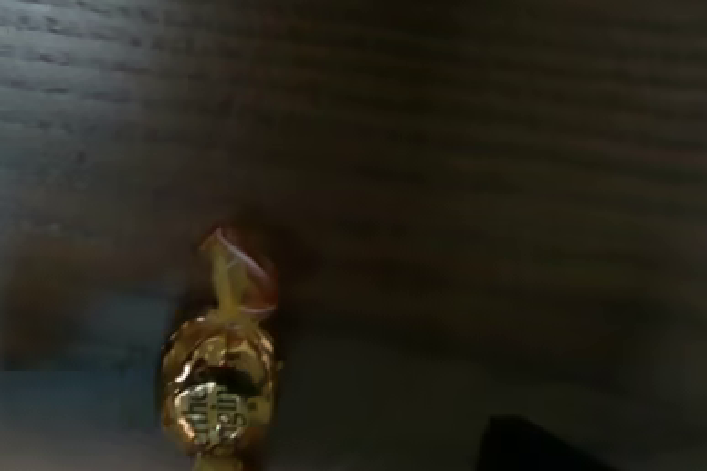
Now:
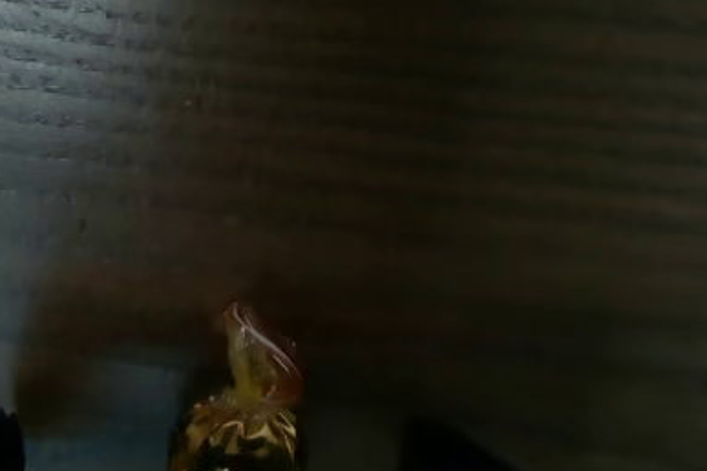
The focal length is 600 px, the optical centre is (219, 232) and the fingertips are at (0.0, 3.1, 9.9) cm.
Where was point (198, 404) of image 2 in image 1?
[184, 324]
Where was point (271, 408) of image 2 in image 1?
[249, 324]
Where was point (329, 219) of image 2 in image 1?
[309, 154]
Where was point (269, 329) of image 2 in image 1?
[251, 250]
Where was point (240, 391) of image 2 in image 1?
[223, 308]
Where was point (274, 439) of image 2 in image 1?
[253, 353]
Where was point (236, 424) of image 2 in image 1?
[218, 339]
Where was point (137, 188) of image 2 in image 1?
[132, 123]
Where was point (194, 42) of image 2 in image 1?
out of view
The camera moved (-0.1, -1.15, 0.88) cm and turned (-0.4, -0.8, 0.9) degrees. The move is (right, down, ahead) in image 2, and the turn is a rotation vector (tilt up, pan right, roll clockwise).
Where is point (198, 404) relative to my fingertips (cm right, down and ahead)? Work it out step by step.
Match in image 1: (184, 324)
Lens distortion: small
Corrected for the turn = (184, 324) rotated by (0.4, 0.8, -0.9) degrees = (194, 320)
Disparity in y = 320 - 404 = -84 px
Pixels from centre = 320 - 232 = 88 px
Depth = (focal length * move down - pixels from centre * move ahead) / disparity = (600 * (-1.15) - 88 * 0.88) / (-84) = (-690 - 77.44) / (-84) = -767.44 / (-84) = 9.1 cm
Right of the camera = (x - centre x) * depth / focal length = (198 - 219) * 9.1 / 600 = -0.3 cm
Down from the camera = (y - centre y) * depth / focal length = (404 - 232) * 9.1 / 600 = 2.6 cm
Offset = (right, down, depth) - fingertips = (-0.3, 2.6, 9.1) - (0.0, 3.1, 9.9) = (-0.3, -0.5, -0.8) cm
If I closed now, would that point be between the fingertips? yes
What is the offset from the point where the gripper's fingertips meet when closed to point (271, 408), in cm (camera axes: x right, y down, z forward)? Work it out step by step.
Match in image 1: (249, 324)
Lens distortion: small
Corrected for the turn = (249, 324) rotated by (0.4, 0.8, -0.9) degrees = (259, 319)
Disparity in y = 319 - 408 = -89 px
Pixels from centre = 319 - 232 = 87 px
Depth = (focal length * move down - pixels from centre * move ahead) / disparity = (600 * (-1.15) - 87 * 0.88) / (-89) = (-690 - 76.56) / (-89) = -766.56 / (-89) = 8.6 cm
Right of the camera = (x - centre x) * depth / focal length = (271 - 219) * 8.6 / 600 = 0.7 cm
Down from the camera = (y - centre y) * depth / focal length = (408 - 232) * 8.6 / 600 = 2.5 cm
Offset = (right, down, depth) - fingertips = (0.7, 2.5, 8.6) - (0.0, 3.1, 9.9) = (0.7, -0.6, -1.3) cm
If I closed now, would that point be between the fingertips? maybe
